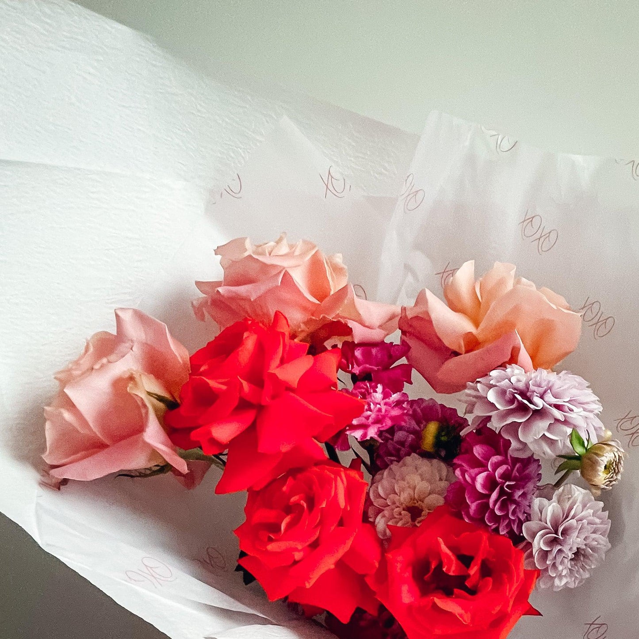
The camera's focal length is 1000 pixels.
the pom pom dahlia at 535,409 maximum length: 6.3 cm
required jaw opening for the purple dahlia at 493,484: 5.3 cm
the red rose at 261,403_width: 8.1 cm
the blush rose at 291,292 maximum length: 10.5 cm
sensor-to-red rose at 261,403 distance: 46.9 cm
